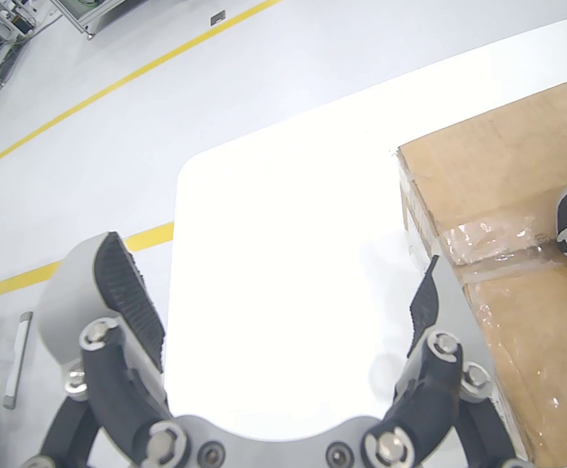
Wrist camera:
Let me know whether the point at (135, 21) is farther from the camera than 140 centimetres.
yep
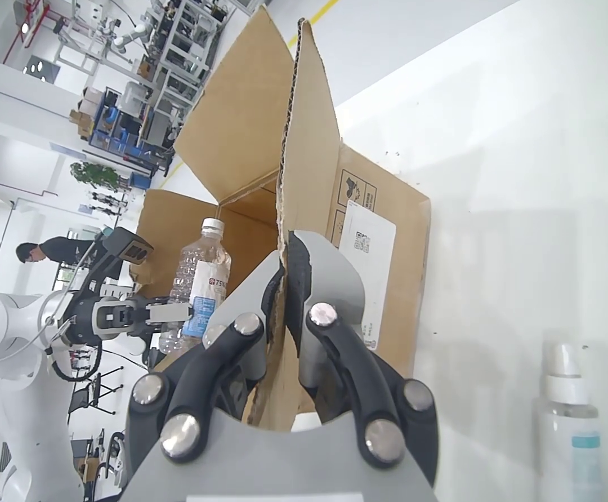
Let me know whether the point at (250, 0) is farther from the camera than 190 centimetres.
yep
